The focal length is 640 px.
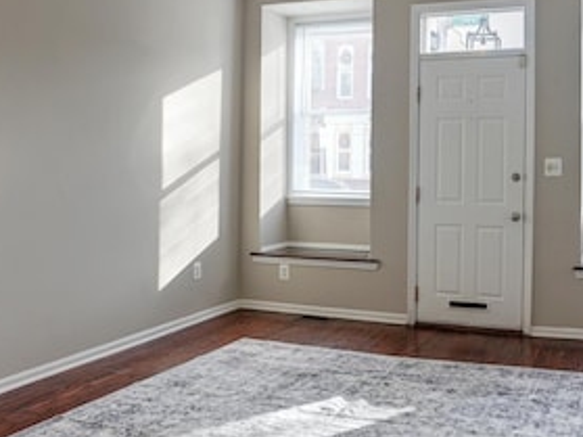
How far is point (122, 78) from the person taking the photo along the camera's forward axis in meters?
4.24

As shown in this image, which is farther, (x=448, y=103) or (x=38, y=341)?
(x=448, y=103)

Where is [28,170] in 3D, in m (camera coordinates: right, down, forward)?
(-1.34, -0.26, 3.74)

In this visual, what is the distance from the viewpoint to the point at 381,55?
15.7ft

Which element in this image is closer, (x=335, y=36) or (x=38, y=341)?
(x=38, y=341)

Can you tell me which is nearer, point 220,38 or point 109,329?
point 109,329

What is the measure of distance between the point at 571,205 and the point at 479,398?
5.62ft

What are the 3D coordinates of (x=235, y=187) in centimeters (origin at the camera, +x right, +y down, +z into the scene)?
(-42, -26, 540)

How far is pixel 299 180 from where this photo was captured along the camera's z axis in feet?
18.7

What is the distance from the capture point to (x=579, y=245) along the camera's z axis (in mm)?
4159

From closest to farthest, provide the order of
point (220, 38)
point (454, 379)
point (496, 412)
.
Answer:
point (496, 412) < point (454, 379) < point (220, 38)

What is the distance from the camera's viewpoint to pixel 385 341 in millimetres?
4343

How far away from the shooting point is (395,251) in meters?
4.83

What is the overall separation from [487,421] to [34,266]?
2.51 meters

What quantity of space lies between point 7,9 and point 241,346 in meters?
2.31

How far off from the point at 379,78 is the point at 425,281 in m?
1.57

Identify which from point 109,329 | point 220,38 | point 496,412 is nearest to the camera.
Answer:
point 496,412

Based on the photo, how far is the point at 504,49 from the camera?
14.2ft

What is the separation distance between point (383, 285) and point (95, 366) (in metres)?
2.02

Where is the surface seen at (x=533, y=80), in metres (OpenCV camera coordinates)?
(1.69, -0.96, 4.23)

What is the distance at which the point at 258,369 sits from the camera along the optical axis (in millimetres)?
3816

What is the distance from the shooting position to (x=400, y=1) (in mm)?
4673

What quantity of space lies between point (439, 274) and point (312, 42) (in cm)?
234
